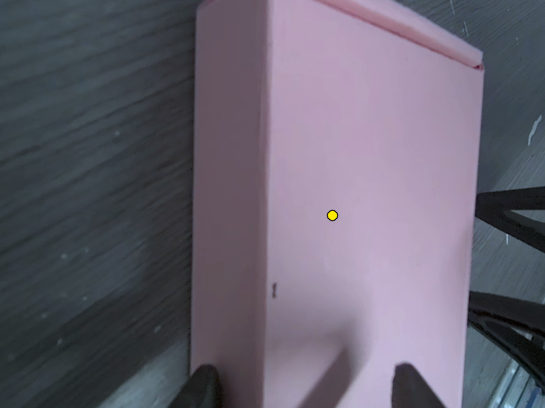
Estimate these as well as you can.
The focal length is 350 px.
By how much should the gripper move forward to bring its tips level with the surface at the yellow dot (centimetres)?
1.6 cm from the fingertips.
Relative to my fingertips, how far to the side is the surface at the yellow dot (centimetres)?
From here, 0.8 cm right.
